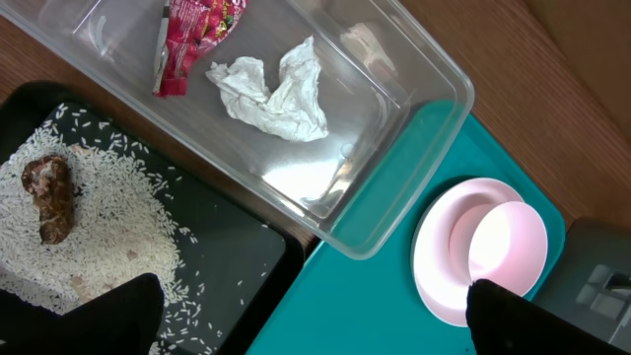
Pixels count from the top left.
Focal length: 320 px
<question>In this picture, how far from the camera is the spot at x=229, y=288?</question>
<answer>12.9 inches</answer>
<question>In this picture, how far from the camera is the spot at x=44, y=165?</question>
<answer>10.2 inches</answer>
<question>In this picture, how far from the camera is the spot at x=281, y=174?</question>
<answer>13.2 inches</answer>
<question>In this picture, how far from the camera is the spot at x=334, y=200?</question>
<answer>13.9 inches</answer>
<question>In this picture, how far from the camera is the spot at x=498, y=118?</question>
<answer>16.5 inches</answer>
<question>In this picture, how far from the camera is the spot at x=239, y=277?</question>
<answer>13.0 inches</answer>
